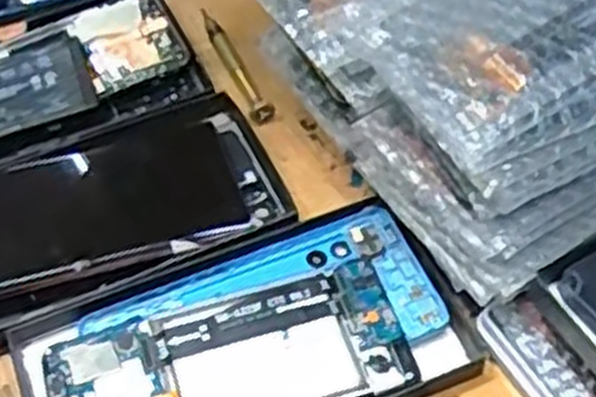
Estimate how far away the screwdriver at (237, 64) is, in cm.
52.4
